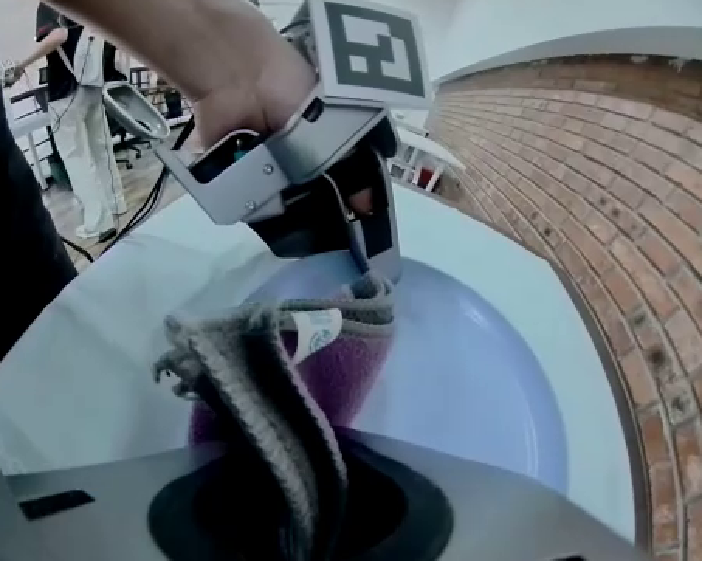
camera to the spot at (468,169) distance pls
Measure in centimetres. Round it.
137 centimetres
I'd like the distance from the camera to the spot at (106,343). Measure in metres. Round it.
0.09 metres
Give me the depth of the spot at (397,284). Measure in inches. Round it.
8 inches
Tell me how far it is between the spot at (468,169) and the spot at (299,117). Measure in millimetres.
1605 millimetres
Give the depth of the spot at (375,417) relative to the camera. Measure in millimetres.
129 millimetres
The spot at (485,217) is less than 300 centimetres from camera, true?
Yes
